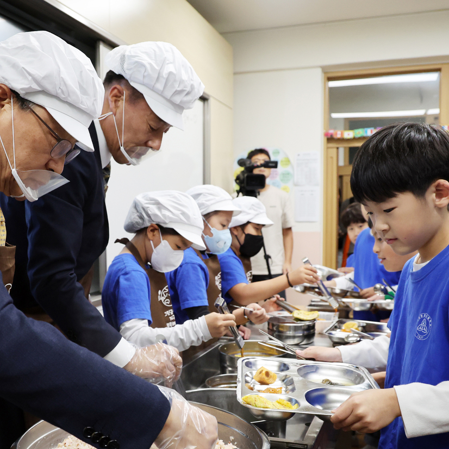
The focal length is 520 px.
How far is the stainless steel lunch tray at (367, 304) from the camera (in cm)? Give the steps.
Endpoints: (342, 302), (394, 303)
Actual span ~ 27.5 cm
Span in pixels = sqrt((394 - 342)**2 + (303 - 302)**2) = 52 px
Depth = focal length * actual span / span in pixels = 520 * 27.5 / 52 = 275.0 cm
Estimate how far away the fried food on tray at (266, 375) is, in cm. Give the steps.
Endpoints: (255, 371), (274, 382)
Actual span ~ 5.6 cm
Span in pixels = sqrt((274 - 255)**2 + (382 - 371)**2) = 22 px
Depth = focal length * actual span / span in pixels = 520 * 5.6 / 22 = 132.4 cm
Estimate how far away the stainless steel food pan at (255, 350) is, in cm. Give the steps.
Endpoints: (219, 364), (295, 355)
Actual span ~ 28.7 cm
Span in pixels = sqrt((295 - 219)**2 + (364 - 355)**2) = 77 px
Depth = focal length * actual span / span in pixels = 520 * 28.7 / 77 = 193.8 cm
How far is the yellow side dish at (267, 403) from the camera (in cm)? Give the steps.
Endpoints: (242, 398), (296, 407)
Actual span ~ 11.7 cm
Span in pixels = sqrt((296 - 242)**2 + (407 - 398)**2) = 55 px
Depth = focal length * actual span / span in pixels = 520 * 11.7 / 55 = 110.6 cm
